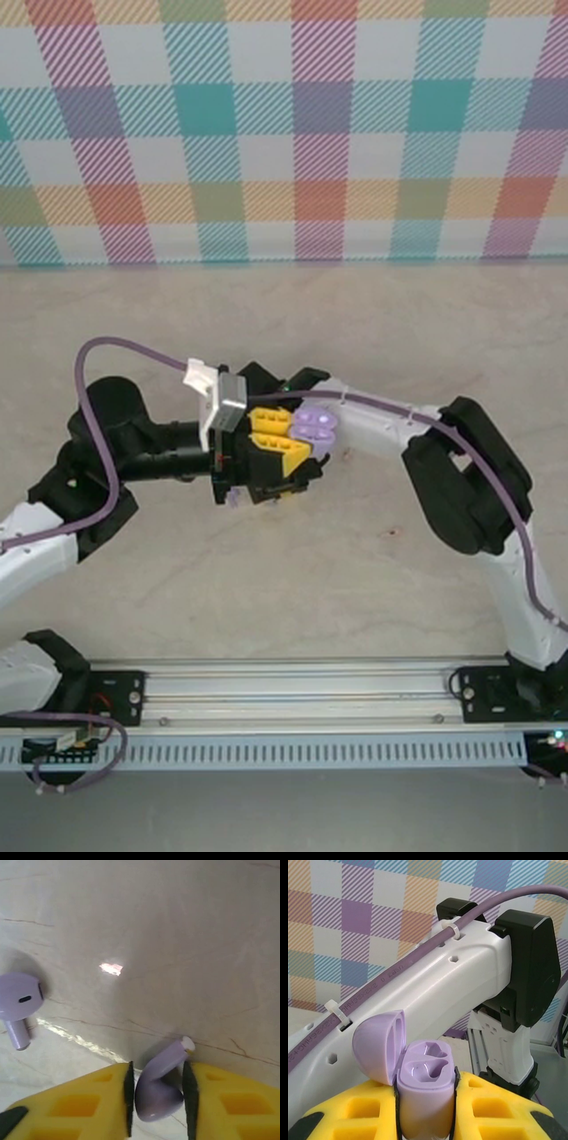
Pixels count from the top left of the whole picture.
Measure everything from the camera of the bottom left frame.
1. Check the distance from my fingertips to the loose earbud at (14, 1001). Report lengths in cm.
5.2
